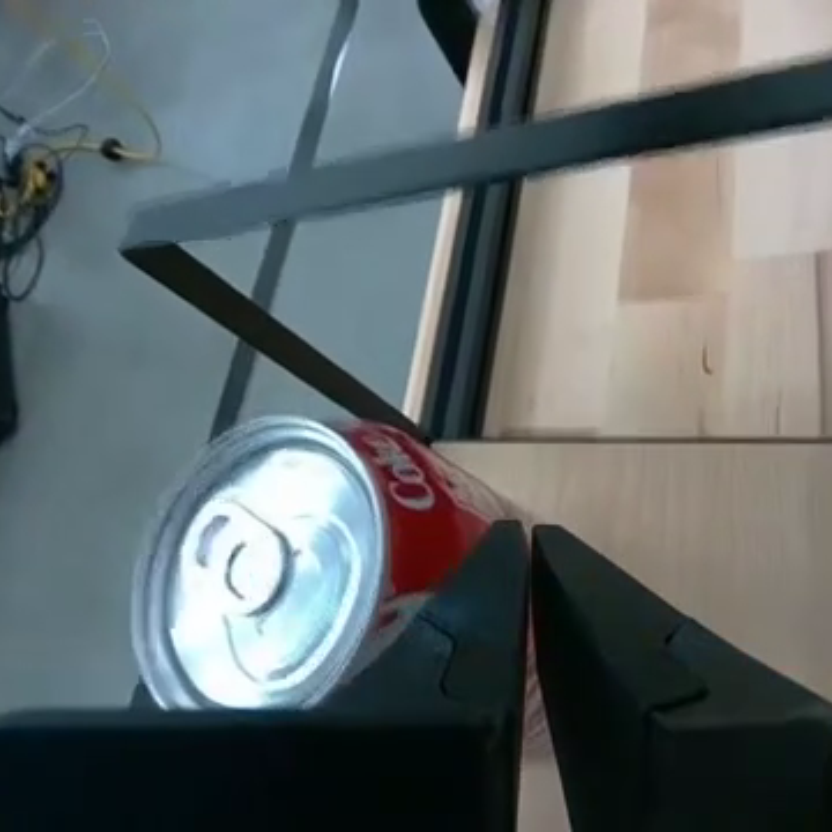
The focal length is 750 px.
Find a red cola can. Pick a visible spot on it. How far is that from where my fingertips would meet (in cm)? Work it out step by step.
Where the fingertips would meet: pixel (529, 553), depth: about 11.0 cm
Red cola can: pixel (317, 528), depth: about 12.4 cm
Ahead = object depth - fingertip depth = 12.4 - 11.0 = 1.4 cm
Right of the fingertips: about -3.4 cm
Down from the fingertips: about -0.2 cm
Straight-line distance = sqrt(ahead^2 + right^2 + down^2) = sqrt(1.4^2 + (-3.4)^2 + (-0.2)^2) = 3.7 cm
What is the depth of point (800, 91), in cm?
9.6
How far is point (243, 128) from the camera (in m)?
1.949
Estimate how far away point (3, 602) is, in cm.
173.2
